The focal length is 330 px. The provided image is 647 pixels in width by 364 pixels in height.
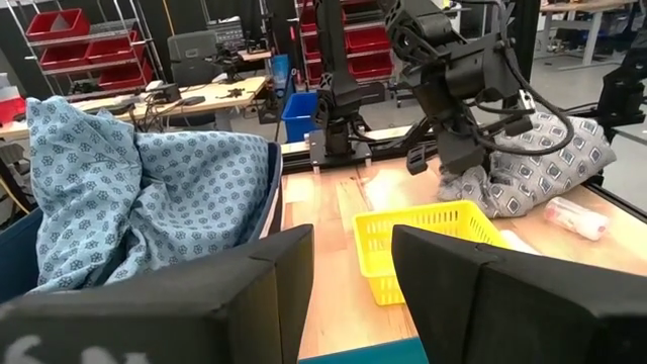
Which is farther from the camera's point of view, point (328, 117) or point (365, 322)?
point (328, 117)

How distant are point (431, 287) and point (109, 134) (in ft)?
1.131

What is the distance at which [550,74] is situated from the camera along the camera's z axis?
3652 millimetres

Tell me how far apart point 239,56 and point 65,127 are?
226.2 cm

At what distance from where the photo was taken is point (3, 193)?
2133 millimetres

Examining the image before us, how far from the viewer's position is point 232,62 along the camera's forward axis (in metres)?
2.269

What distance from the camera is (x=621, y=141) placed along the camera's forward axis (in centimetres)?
234.8

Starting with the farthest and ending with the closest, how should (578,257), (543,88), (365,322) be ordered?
(543,88) > (578,257) > (365,322)

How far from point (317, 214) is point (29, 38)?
4483 millimetres

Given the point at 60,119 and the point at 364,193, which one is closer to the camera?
the point at 60,119

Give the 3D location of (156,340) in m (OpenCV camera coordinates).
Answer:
(-0.019, 0.018, 0.037)

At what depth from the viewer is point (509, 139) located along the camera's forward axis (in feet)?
1.595

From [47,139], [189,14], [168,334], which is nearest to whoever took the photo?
[168,334]

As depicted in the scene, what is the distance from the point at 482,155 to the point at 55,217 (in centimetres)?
46.5

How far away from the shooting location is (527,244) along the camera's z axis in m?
0.410

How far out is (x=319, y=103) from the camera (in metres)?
0.650

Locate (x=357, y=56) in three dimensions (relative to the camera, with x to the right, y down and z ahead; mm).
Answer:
(349, -1447, 3661)

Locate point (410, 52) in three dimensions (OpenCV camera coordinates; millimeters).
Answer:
(111, -174, 426)

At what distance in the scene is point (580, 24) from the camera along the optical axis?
12.653 ft

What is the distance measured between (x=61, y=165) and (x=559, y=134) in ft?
1.984

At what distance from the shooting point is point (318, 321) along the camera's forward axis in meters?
0.353

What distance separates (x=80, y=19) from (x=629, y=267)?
185.00 inches

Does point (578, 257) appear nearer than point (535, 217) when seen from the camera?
Yes
